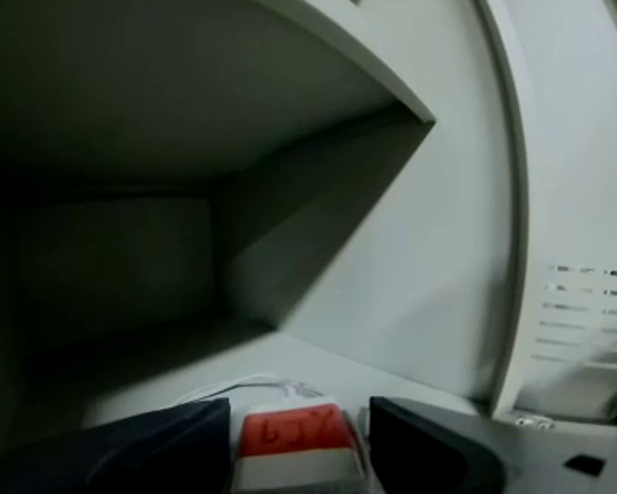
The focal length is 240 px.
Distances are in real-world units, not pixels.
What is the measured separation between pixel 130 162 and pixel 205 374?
8.48 inches

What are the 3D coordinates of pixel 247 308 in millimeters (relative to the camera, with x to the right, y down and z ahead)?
(-90, 90, 342)

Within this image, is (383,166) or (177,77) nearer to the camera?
(177,77)

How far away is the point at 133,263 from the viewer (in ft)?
1.02

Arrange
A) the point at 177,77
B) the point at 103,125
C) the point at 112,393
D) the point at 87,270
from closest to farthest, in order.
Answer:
the point at 177,77 → the point at 103,125 → the point at 112,393 → the point at 87,270

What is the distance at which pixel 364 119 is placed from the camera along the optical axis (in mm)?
184

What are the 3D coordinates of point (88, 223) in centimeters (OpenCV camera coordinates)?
(-30.2, -4.2, 26.7)

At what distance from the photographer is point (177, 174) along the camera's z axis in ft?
0.91

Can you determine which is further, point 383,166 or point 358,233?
point 358,233

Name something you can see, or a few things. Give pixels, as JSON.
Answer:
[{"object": "small red-and-white box", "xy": [295, 453]}, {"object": "thin white cable", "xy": [257, 384]}]

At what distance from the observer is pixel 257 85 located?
0.379ft

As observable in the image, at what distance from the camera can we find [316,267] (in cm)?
23.7

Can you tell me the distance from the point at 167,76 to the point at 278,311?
0.844 feet

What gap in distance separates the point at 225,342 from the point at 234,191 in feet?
0.68

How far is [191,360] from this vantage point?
8.81 inches

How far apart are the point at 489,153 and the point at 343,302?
162 mm

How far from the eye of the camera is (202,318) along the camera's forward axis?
0.35 meters

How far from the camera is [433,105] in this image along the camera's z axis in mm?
140
